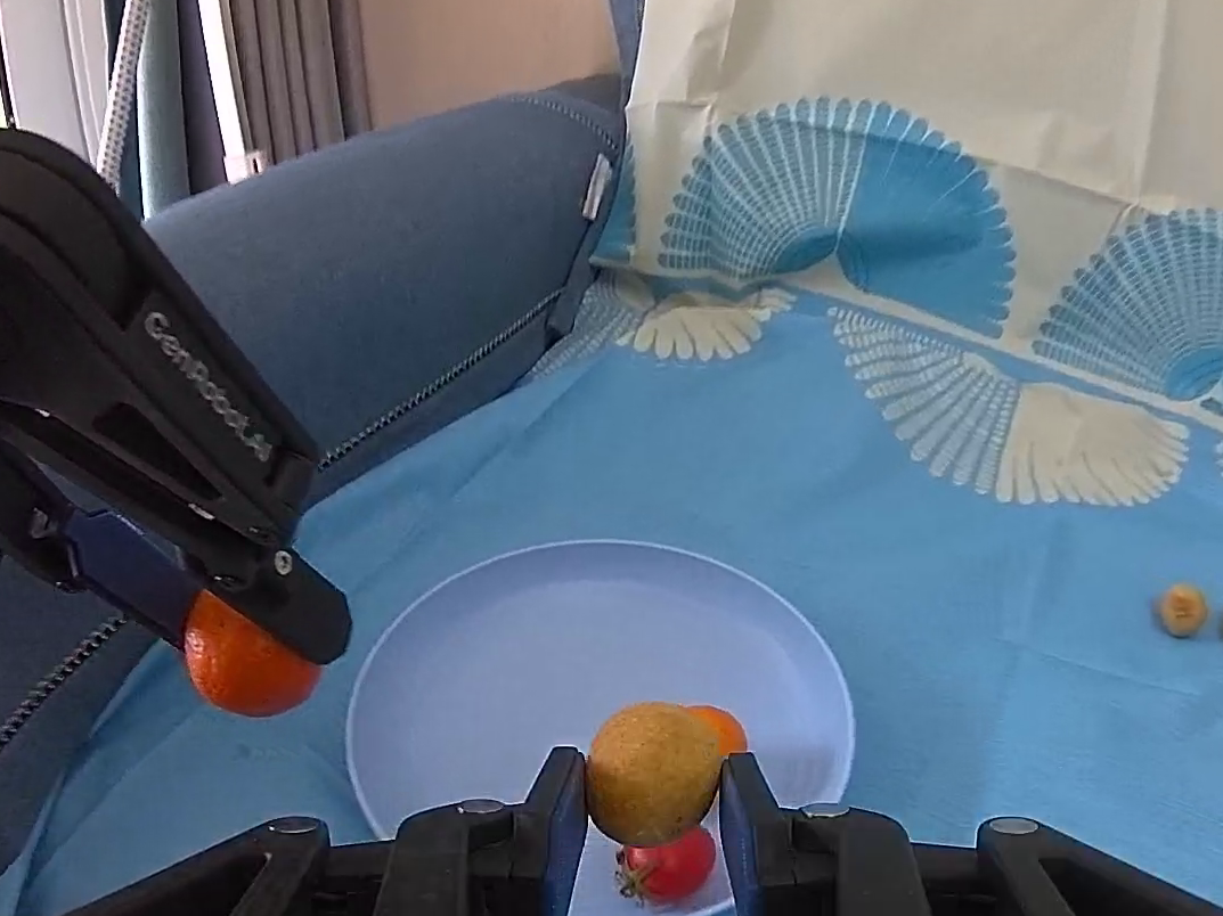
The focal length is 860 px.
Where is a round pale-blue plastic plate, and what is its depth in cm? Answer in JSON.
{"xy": [515, 659], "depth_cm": 35.8}
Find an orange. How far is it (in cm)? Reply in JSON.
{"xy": [243, 669], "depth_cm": 19.2}
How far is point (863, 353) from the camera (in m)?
0.52
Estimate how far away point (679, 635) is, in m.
0.37
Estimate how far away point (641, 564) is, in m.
0.39
